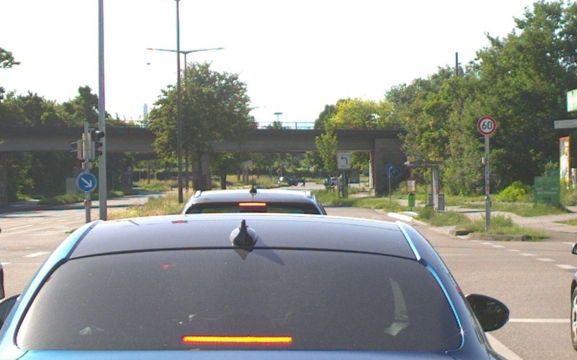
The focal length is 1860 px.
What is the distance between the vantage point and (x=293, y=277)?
16.0 ft

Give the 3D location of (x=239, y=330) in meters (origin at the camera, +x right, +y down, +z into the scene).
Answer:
(-0.12, 0.37, 4.58)

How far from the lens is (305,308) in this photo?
16.1ft

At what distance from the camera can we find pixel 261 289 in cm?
511

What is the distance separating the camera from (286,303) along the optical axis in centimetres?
470

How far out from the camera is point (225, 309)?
15.0 feet

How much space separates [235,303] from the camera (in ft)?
15.8

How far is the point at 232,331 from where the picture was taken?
15.6ft

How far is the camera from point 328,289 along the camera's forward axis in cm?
522

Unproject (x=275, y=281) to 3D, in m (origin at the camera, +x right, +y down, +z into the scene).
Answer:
(-0.04, 0.27, 5.04)

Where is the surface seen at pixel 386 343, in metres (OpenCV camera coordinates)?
(0.27, 0.44, 5.07)

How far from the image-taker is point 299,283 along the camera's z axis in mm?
5271
